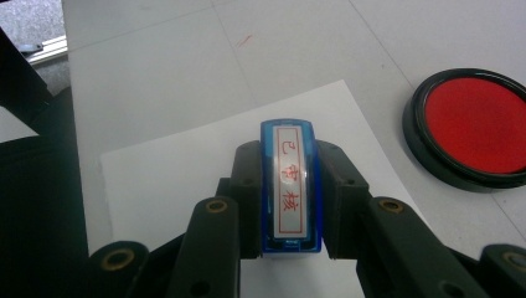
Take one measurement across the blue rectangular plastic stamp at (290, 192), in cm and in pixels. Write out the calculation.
Physical size: about 4.8 cm
Opposite edges: (290, 119), (291, 252)
Size in the image = sqrt((291 - 290)^2 + (252 - 119)^2) = 133 px
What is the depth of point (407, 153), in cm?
14.7
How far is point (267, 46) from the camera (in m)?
0.18
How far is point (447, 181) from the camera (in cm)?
13.7
